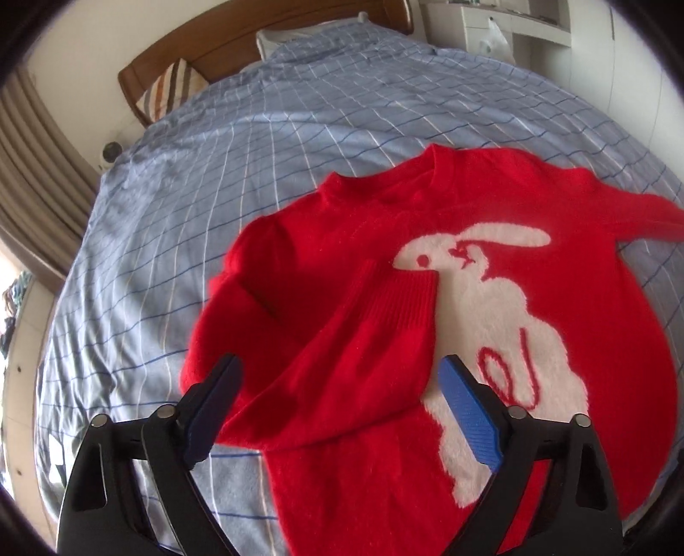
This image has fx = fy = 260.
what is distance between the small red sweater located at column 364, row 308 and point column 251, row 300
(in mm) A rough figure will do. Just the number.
82

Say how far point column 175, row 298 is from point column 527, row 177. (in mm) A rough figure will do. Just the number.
393

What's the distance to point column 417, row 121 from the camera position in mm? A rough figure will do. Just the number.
315

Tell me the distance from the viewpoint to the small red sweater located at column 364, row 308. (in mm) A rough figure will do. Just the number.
178

